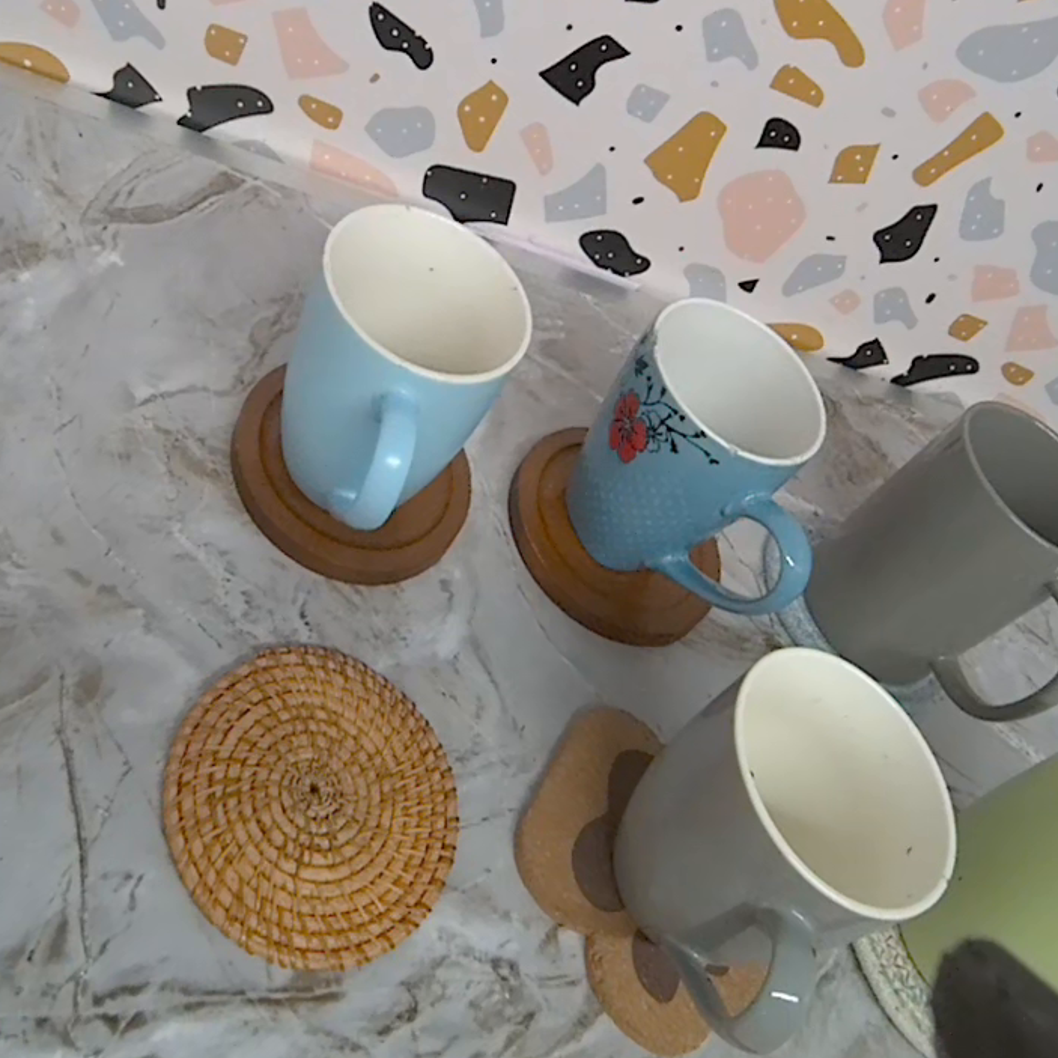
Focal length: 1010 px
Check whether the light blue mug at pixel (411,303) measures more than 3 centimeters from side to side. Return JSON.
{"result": true}

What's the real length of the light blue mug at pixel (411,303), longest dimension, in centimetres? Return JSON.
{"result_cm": 11.8}

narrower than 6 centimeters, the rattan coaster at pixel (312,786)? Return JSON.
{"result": false}

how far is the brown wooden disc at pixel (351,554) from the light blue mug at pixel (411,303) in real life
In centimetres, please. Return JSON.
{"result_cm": 9.9}

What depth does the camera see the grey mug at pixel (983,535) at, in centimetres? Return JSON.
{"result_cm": 42.4}

